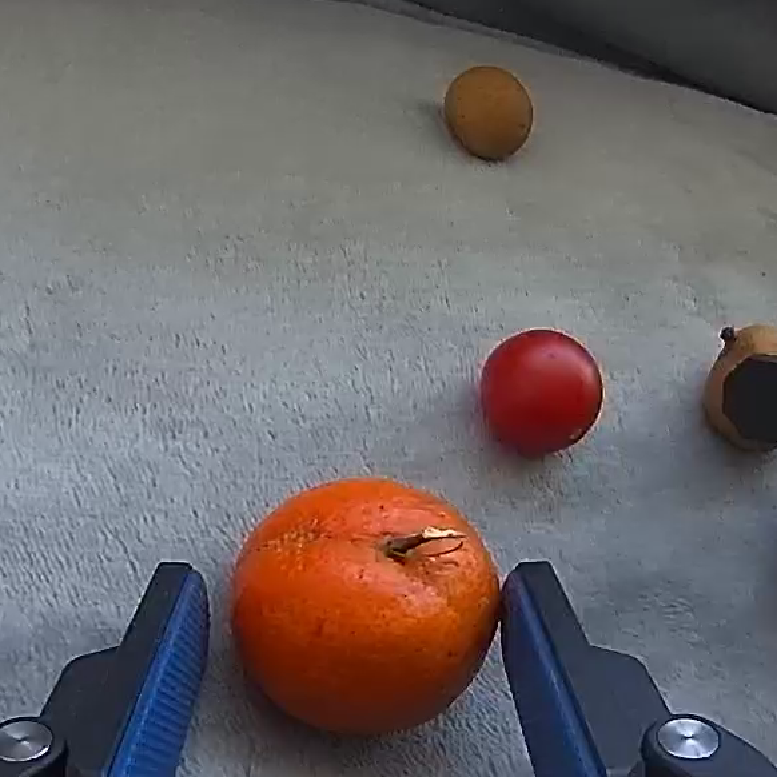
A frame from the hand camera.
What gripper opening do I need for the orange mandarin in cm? 3.9
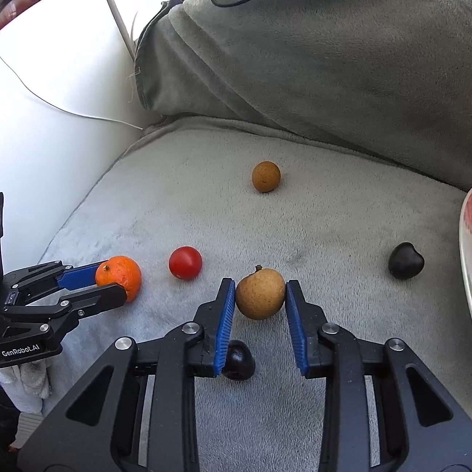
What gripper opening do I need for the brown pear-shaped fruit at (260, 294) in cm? 2.9
